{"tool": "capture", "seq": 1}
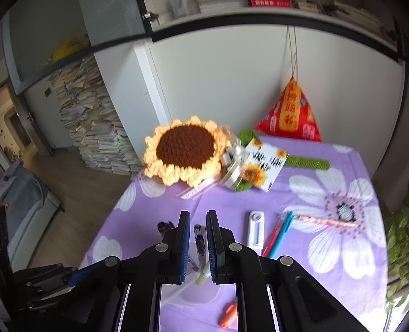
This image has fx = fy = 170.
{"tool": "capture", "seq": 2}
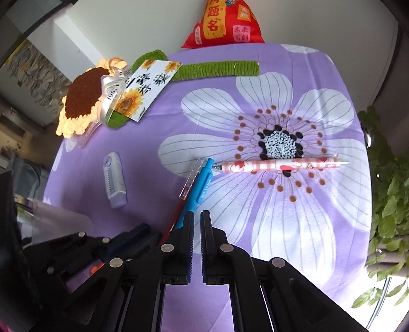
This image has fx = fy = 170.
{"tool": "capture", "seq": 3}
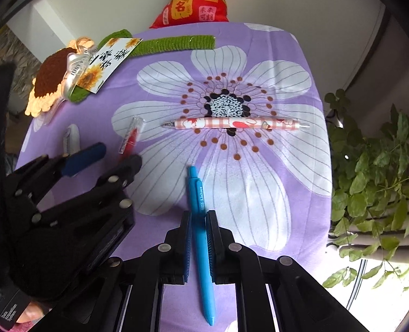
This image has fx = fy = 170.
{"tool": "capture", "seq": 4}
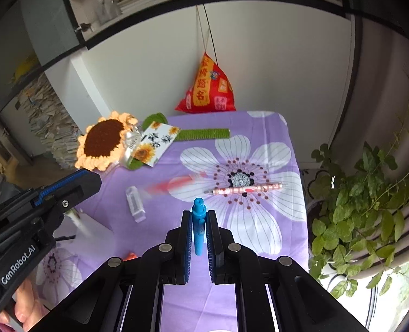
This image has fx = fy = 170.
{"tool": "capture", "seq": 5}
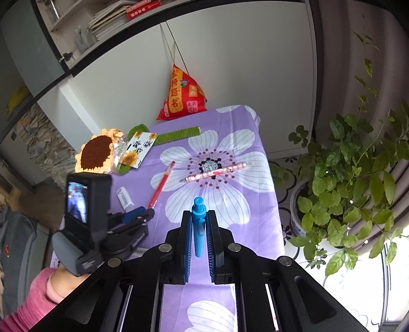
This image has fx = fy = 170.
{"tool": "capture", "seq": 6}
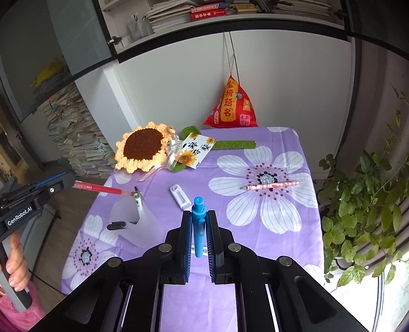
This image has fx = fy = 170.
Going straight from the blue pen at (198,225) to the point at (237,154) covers 0.350 metres.
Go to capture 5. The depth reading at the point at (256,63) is 0.526 metres.
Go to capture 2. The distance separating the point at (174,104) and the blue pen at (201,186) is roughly 0.130 metres.
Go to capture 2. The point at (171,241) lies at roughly 0.085 metres from the camera.
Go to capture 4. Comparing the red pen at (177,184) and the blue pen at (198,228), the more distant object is the red pen.
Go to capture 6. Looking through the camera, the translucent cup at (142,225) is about 0.251 metres away.
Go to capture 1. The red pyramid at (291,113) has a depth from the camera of 0.417 metres.
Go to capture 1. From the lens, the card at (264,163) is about 0.317 metres away.
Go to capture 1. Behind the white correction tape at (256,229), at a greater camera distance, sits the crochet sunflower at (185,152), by 0.092 metres.
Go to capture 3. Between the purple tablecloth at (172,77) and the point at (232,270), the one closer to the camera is the point at (232,270).
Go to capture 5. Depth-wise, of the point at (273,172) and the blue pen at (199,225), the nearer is the blue pen at (199,225).
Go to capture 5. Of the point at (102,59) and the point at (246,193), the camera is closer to the point at (246,193).
